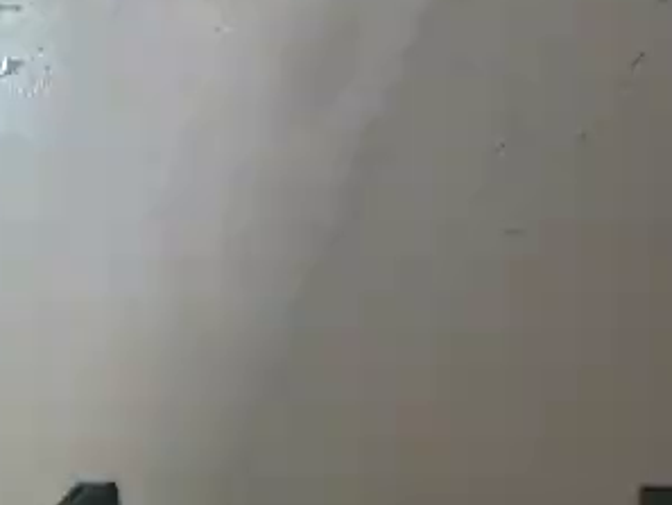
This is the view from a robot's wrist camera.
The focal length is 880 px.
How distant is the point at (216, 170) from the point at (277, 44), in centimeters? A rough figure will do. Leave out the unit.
9
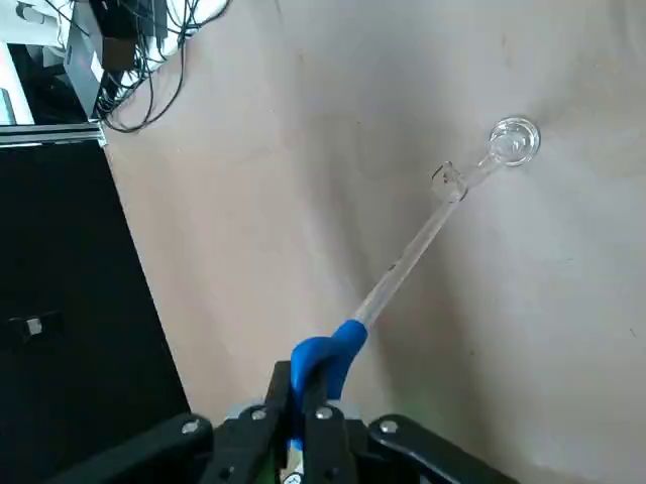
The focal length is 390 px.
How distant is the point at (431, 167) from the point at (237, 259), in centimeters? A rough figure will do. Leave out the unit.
53
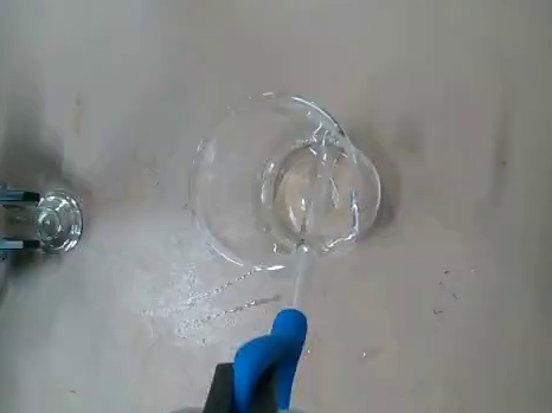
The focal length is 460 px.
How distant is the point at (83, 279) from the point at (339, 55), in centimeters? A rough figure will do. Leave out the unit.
30
